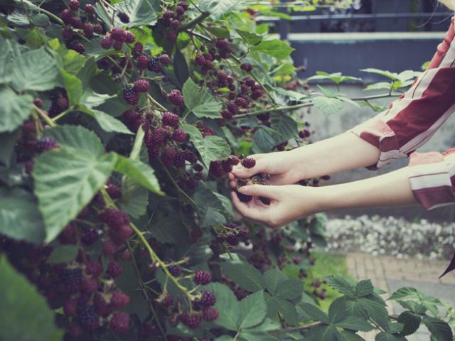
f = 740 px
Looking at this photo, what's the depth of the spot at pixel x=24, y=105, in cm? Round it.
88 cm
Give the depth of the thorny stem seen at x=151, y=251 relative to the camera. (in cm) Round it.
97 cm
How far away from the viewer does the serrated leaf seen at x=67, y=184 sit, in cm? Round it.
84 cm
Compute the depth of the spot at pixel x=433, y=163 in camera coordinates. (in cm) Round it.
127 cm
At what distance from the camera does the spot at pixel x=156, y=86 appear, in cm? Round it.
121 cm
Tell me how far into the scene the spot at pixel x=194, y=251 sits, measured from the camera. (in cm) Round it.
121 cm
